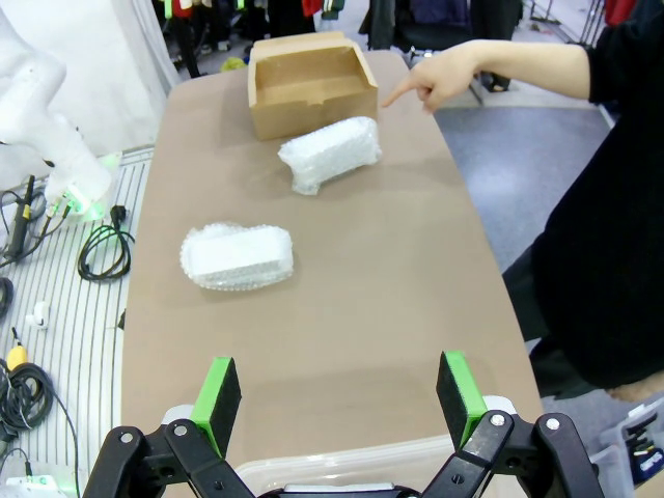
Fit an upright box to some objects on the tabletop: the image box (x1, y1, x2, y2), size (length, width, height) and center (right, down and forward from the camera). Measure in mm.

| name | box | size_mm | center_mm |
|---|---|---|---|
| bubble wrapped package | [181, 223, 294, 290] | [152, 79, 86] | [-130, 14, 536] |
| bubble wrapped package | [278, 117, 381, 195] | [167, 63, 83] | [1, -155, 633] |

